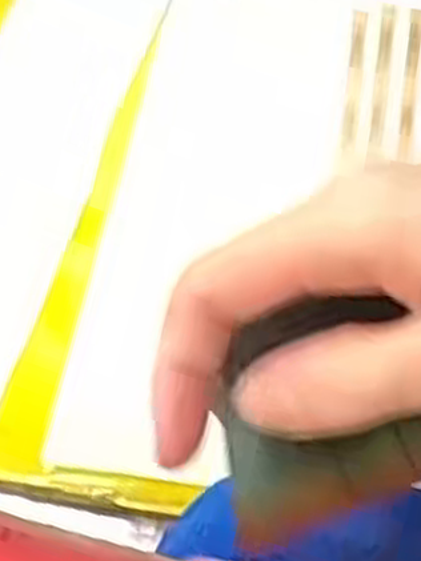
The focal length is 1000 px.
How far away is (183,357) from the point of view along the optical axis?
0.24 m

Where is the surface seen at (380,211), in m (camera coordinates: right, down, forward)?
(0.038, -0.016, 0.222)

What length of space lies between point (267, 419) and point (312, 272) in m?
0.04

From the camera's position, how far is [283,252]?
0.23m

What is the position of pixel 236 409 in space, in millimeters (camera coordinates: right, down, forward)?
(6, 32, 246)

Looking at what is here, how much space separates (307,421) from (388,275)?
0.04 m

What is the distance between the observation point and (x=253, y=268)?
23.5cm

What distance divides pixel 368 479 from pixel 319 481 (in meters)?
0.01

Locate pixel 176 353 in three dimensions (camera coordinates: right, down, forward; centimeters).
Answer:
(-0.8, 1.8, 24.3)

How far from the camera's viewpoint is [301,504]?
0.24 meters

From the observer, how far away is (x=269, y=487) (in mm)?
242

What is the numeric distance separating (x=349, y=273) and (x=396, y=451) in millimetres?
50

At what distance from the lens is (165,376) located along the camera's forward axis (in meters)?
0.24

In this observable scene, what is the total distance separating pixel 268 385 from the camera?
0.785ft

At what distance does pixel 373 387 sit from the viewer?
22.0 cm

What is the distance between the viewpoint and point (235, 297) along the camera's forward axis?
9.41 inches
